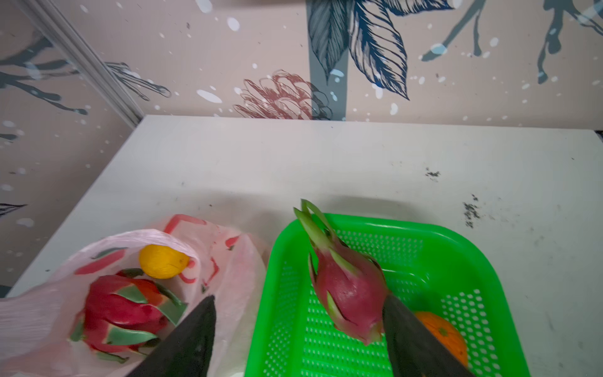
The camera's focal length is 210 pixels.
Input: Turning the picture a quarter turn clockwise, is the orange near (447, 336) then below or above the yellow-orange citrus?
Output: below
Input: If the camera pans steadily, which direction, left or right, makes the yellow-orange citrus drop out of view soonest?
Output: right
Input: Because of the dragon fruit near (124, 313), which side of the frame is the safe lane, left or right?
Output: right
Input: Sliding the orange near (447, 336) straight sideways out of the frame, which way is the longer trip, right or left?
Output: left
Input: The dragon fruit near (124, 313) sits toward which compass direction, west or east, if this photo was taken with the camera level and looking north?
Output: west
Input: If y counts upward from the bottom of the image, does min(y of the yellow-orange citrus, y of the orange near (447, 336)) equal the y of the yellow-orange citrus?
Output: no
